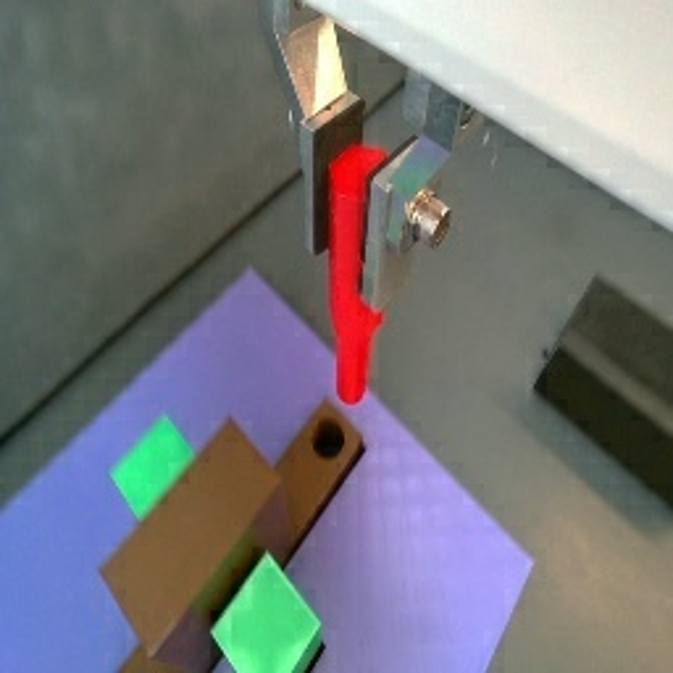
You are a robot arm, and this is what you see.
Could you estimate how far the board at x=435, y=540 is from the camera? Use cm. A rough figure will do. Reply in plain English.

Depth: 22 cm.

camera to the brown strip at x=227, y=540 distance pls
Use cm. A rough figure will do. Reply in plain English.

Depth: 15 cm.

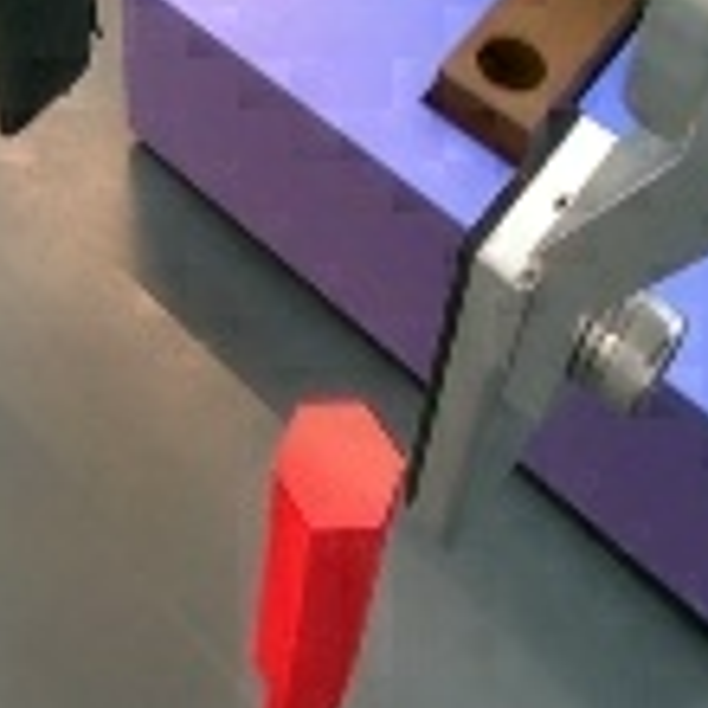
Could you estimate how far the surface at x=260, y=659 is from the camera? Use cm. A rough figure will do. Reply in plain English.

Depth: 21 cm.

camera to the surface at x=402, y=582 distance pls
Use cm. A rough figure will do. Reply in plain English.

Depth: 28 cm.

